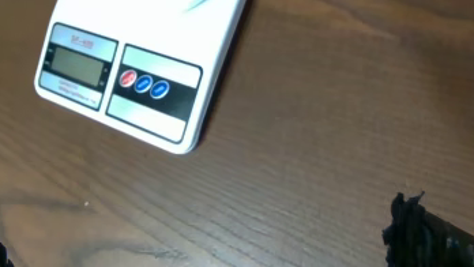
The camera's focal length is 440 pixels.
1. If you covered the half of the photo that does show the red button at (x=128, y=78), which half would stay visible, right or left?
right
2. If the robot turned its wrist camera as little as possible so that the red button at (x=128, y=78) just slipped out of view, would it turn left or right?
right
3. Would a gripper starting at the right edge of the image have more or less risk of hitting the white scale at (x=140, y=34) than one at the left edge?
less
